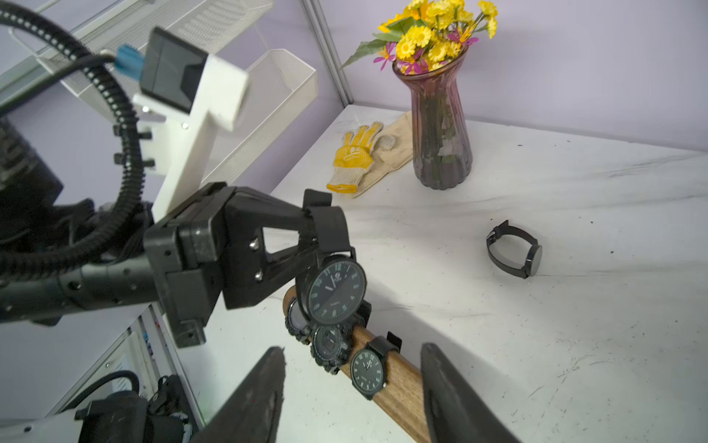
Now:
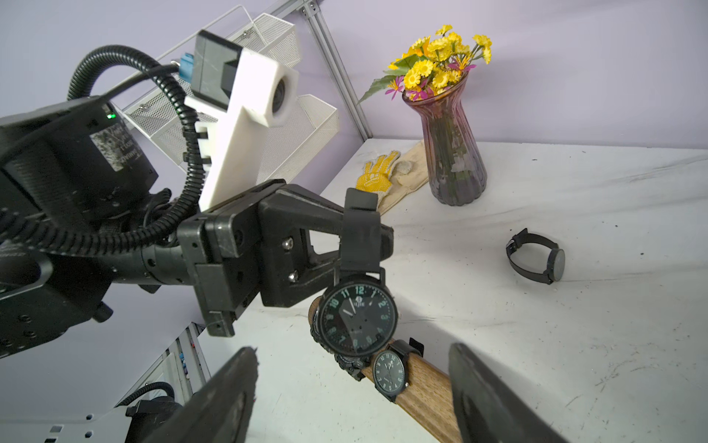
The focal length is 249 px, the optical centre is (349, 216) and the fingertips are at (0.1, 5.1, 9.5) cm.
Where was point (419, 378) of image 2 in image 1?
[397, 378]
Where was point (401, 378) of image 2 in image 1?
[379, 378]
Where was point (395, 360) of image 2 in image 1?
[374, 360]
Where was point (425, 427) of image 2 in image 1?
[401, 426]
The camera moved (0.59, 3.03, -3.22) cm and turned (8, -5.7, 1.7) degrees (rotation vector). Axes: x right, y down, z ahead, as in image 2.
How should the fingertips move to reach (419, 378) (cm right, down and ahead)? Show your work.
Match in image 1: (397, 378)
Lens distortion: small
With the camera's turn undone = (397, 378) rotated by (-8, 5.7, -1.7) degrees = (436, 436)
Parallax in y = 436 - 378 = 58 px
Pixels from centre = 436 - 216 = 220 px
Depth = (focal length * move down - pixels from centre * move ahead) / parallax = (249 * 3.03 - 220 * (-3.22)) / 58 = (754.47 - (-708.4)) / 58 = 1462.87 / 58 = 25.2 cm
Right of the camera ≈ 7.2 cm
Down from the camera ≈ 15.3 cm
From the fingertips = (right, down, depth) - fingertips = (7.2, 15.3, 25.2) - (0.1, 5.1, 9.5) = (7.1, 10.2, 15.7) cm
Between the fingers? no
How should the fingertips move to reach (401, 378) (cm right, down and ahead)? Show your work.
Match in image 1: (379, 378)
Lens distortion: small
With the camera's turn undone = (379, 378) rotated by (-8, 5.7, -1.7) degrees = (415, 435)
Parallax in y = 435 - 378 = 57 px
Pixels from centre = 435 - 216 = 219 px
Depth = (focal length * move down - pixels from centre * move ahead) / parallax = (249 * 3.03 - 219 * (-3.22)) / 57 = (754.47 - (-705.18)) / 57 = 1459.65 / 57 = 25.6 cm
Right of the camera ≈ 5.4 cm
Down from the camera ≈ 15.6 cm
From the fingertips = (right, down, depth) - fingertips = (5.4, 15.6, 25.6) - (0.1, 5.1, 9.5) = (5.3, 10.5, 16.1) cm
Between the fingers? no
